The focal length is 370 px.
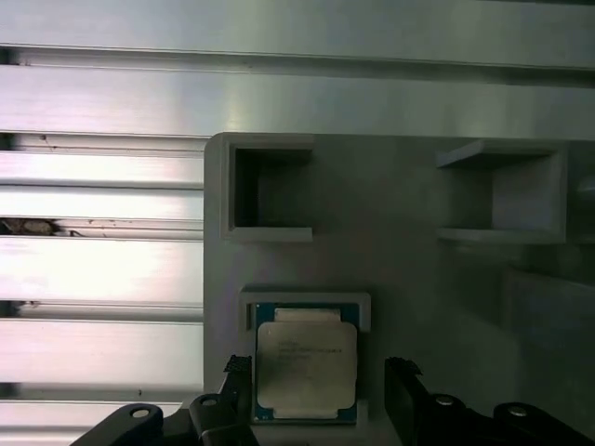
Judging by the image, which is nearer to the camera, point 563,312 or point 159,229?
point 563,312

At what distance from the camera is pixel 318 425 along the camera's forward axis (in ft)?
0.530

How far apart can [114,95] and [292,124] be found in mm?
85

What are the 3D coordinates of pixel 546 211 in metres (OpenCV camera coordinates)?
(0.093, -0.006, 0.136)

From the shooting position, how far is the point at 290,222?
0.555ft

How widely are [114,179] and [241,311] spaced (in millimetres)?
87

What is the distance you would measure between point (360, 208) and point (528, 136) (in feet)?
0.297

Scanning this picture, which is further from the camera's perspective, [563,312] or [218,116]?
[218,116]

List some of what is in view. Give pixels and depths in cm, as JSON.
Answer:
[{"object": "cpu", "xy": [304, 372], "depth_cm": 15.7}, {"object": "tabletop", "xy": [102, 269], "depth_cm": 17.5}]

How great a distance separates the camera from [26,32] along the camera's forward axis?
16.9 centimetres

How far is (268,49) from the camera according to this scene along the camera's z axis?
17.2cm

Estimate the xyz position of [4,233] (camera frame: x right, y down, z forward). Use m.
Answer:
(-0.141, 0.003, 0.175)

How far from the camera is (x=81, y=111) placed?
171 mm

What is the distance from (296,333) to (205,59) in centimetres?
13.2

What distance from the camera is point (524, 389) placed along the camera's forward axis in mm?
176

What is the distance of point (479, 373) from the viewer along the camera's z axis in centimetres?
17.5

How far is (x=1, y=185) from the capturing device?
173mm
